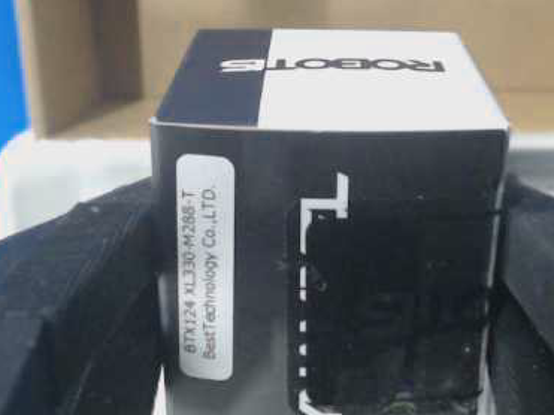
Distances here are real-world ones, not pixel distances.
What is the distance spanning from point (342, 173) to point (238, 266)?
20mm

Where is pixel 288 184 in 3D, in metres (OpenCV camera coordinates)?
(0.002, -0.003, 0.131)

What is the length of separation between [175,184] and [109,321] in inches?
0.88

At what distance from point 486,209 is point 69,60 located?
29.1cm

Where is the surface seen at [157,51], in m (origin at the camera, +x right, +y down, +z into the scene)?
(-0.052, -0.069, 0.425)

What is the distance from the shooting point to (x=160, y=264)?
0.449ft

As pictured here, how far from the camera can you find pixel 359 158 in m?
0.129

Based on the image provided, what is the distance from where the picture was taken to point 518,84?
1.353ft

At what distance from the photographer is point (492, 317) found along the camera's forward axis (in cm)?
13.3

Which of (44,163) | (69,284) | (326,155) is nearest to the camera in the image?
(69,284)

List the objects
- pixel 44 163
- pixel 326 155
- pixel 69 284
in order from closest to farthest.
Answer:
pixel 69 284 → pixel 326 155 → pixel 44 163

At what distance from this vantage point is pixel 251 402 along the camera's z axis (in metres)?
0.144

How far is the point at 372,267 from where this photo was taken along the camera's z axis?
0.135m

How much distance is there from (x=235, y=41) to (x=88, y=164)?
0.916 ft

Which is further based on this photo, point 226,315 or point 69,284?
point 226,315

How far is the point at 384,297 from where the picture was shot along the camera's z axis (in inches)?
5.39

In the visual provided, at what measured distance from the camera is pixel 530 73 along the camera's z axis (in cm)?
41.1

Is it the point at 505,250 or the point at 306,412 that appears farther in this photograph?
the point at 306,412

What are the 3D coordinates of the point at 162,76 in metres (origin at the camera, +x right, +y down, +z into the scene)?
(-0.051, -0.058, 0.429)

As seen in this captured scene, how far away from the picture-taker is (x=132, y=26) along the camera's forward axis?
0.422m

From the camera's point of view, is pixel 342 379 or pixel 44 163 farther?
pixel 44 163

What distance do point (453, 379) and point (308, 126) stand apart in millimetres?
43

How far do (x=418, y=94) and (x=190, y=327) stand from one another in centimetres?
4.7
